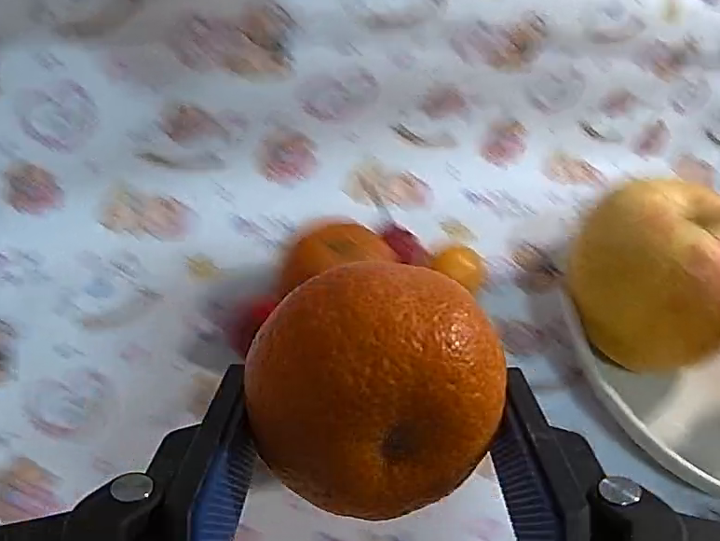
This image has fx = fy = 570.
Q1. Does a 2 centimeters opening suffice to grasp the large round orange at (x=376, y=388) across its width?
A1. no

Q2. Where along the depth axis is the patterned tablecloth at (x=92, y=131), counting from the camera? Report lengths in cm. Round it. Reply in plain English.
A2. The distance between the lens and the patterned tablecloth at (x=92, y=131) is 24 centimeters.

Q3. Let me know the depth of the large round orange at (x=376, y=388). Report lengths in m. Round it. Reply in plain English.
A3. The range from the camera to the large round orange at (x=376, y=388) is 0.09 meters.

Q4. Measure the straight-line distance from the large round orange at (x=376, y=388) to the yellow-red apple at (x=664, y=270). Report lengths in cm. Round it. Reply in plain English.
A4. The real-world distance between the large round orange at (x=376, y=388) and the yellow-red apple at (x=664, y=270) is approximately 15 centimeters.

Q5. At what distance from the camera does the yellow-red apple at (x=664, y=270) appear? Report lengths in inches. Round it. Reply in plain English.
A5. Looking through the camera, the yellow-red apple at (x=664, y=270) is about 7 inches away.

